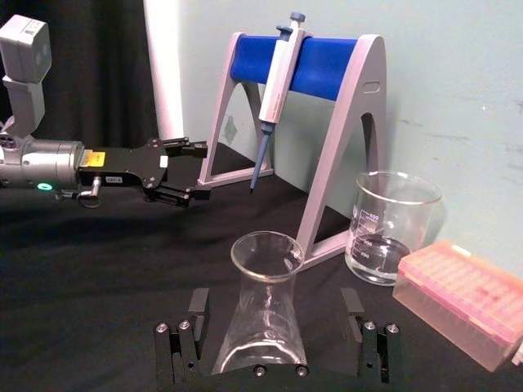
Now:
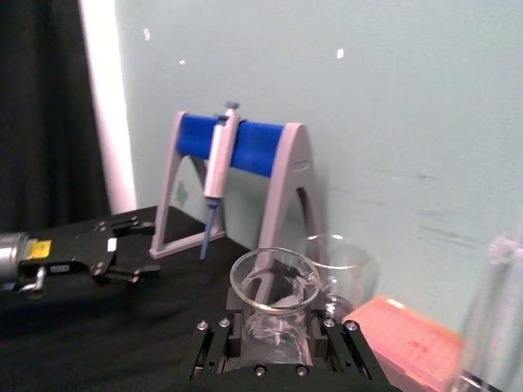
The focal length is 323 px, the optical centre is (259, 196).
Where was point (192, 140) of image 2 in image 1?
[248, 63]
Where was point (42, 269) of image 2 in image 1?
[97, 178]
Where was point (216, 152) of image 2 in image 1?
[276, 71]
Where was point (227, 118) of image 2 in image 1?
[291, 31]
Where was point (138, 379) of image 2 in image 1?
[186, 293]
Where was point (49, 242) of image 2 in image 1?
[103, 153]
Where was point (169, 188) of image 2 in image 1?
[220, 117]
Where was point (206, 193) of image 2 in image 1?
[261, 117]
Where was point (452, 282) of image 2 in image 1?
out of view
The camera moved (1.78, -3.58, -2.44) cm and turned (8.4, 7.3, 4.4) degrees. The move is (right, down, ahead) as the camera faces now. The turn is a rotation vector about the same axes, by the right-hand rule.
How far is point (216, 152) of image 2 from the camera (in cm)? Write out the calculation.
In image 1: (276, 71)
Lens distortion: small
Without the rotation = (276, 71) rotated by (-8.4, -7.3, -4.4) degrees = (227, 123)
Shift in y = 123 − 152 = -29 px
Pixels from centre = 123 − 196 = -73 px
Depth = (focal length × move down − pixels from centre × move ahead) / shift = (323 × (-3.58) − (-73) × (-2.44)) / (-29) = (-1156.34 − 178.12) / (-29) = -1334.46 / (-29) = 46.0 cm
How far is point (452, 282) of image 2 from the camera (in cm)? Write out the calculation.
In image 1: out of view, so can't triangulate
Estimated depth ≈ 36.8 cm
